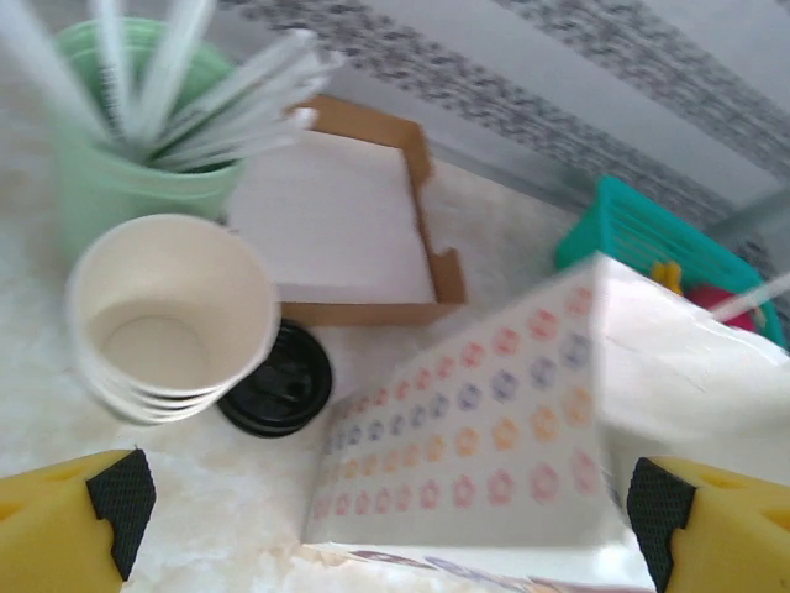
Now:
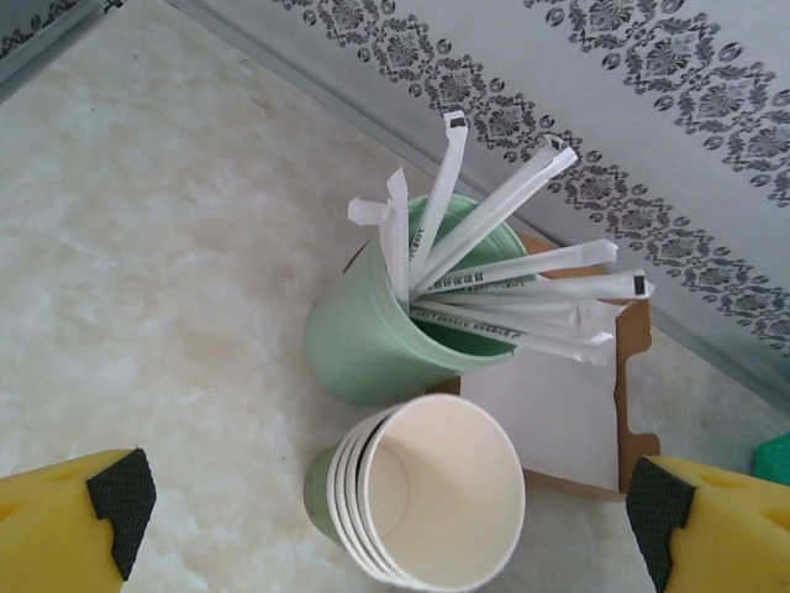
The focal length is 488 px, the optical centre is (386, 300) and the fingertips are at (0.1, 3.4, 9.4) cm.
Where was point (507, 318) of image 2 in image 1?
[230, 135]
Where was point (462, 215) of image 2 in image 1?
[154, 46]
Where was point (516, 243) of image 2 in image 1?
[226, 63]
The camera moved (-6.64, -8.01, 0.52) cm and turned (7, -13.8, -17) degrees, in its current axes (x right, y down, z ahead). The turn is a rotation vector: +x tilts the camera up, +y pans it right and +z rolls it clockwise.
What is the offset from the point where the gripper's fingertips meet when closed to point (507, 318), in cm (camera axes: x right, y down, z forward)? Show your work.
In image 1: (230, 135)
Lens distortion: small
Without the rotation = (230, 135) rotated by (-7, 13.8, 17) degrees = (396, 184)
Disparity in y = 184 - 318 = -134 px
Pixels from centre = 184 - 300 = -116 px
Depth = (focal length * move down - pixels from centre * move ahead) / disparity = (488 * (-8.01) - (-116) * 0.52) / (-134) = (-3908.88 - (-60.32)) / (-134) = -3848.56 / (-134) = 28.7 cm
Right of the camera = (x - centre x) * depth / focal length = (507 - 386) * 28.7 / 488 = 7.1 cm
Down from the camera = (y - centre y) * depth / focal length = (318 - 300) * 28.7 / 488 = 1.1 cm
From the fingertips = (right, down, depth) - fingertips = (7.1, 1.1, 28.7) - (0.1, 3.4, 9.4) = (7.0, -2.3, 19.3) cm
If I closed now, would that point be between the fingertips? no
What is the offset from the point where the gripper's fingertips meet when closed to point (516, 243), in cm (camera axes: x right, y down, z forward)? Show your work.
In image 1: (226, 63)
Lens distortion: small
Without the rotation = (226, 63) rotated by (-7, 13.8, 17) degrees = (413, 122)
Disparity in y = 122 - 243 = -121 px
Pixels from centre = 122 - 300 = -178 px
Depth = (focal length * move down - pixels from centre * move ahead) / disparity = (488 * (-8.01) - (-178) * 0.52) / (-121) = (-3908.88 - (-92.56)) / (-121) = -3816.32 / (-121) = 31.5 cm
Right of the camera = (x - centre x) * depth / focal length = (516 - 386) * 31.5 / 488 = 8.4 cm
Down from the camera = (y - centre y) * depth / focal length = (243 - 300) * 31.5 / 488 = -3.7 cm
From the fingertips = (right, down, depth) - fingertips = (8.4, -3.7, 31.5) - (0.1, 3.4, 9.4) = (8.3, -7.1, 22.1) cm
If I closed now, would that point be between the fingertips? no
